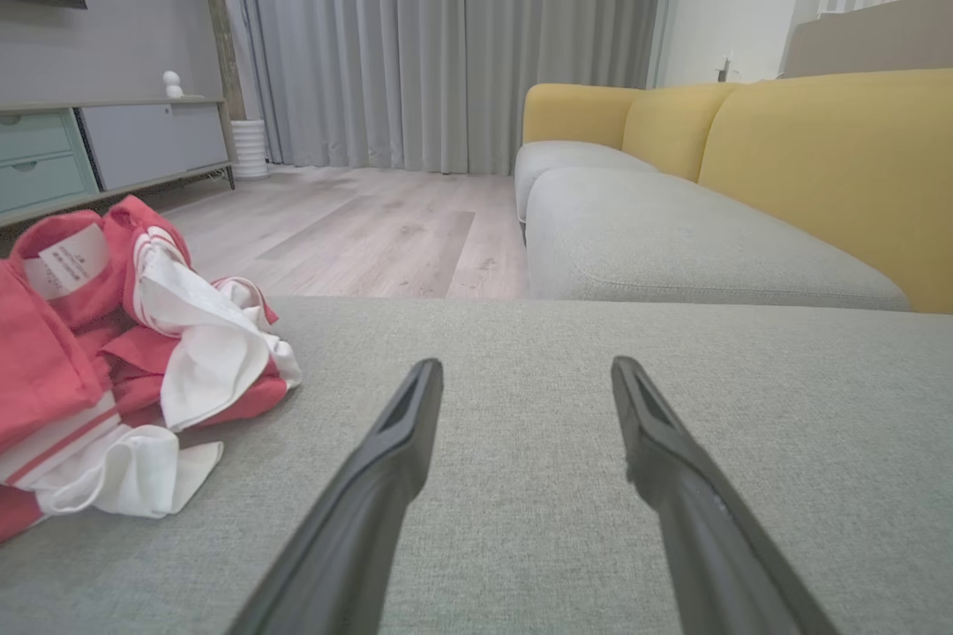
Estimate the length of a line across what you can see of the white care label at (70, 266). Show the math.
Real size ≈ 2.7 cm
Edges: (58, 242), (81, 287)
Size in the image = √((81 − 58)² + (287 − 242)²) = 51 px
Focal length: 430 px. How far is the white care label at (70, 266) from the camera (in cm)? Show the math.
Distance = focal length × real size ÷ size in the image = 430 × 2.7 ÷ 51 = 22.8 cm
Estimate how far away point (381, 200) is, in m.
2.49
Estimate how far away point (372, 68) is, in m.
3.20
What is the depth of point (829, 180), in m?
0.92
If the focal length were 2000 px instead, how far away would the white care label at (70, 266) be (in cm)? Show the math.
Distance = focal length × real size ÷ size in the image = 2000 × 2.7 ÷ 51 = 105.9 cm
